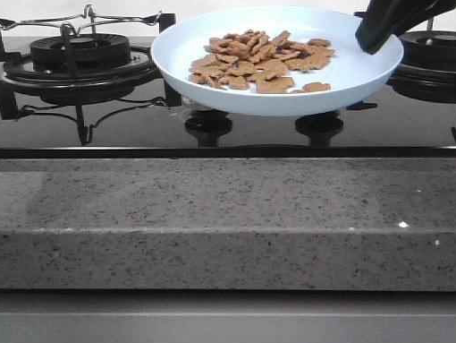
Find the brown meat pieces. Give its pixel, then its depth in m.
(260, 62), 0.328 m
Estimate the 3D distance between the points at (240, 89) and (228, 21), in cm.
12.6
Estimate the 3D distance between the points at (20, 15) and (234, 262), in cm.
74.4
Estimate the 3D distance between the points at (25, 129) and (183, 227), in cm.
75.9
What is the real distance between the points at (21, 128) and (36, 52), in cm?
43.4
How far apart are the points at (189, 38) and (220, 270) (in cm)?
21.5
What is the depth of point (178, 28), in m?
0.37
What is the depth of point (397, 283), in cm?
24.3
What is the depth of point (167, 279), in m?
0.24
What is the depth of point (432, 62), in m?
0.48
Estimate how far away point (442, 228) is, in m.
0.23
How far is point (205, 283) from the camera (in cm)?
24.5
